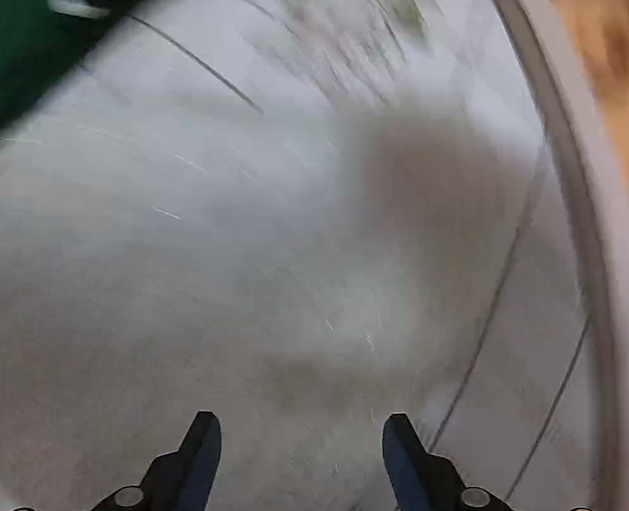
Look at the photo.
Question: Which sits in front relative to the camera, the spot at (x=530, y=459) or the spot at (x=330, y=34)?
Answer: It looks like the spot at (x=530, y=459) is nearer.

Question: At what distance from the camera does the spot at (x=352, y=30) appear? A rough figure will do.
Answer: I'd say 10 in.

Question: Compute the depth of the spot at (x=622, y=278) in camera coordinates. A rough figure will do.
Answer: 8 in from the camera.

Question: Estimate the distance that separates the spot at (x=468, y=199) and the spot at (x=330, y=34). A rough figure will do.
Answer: 6 in

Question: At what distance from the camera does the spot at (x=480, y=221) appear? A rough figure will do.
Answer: About 9 in from the camera.

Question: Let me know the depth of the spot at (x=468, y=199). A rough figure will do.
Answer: The depth is 9 in.

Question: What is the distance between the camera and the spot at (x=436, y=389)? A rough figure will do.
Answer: The depth is 9 in.

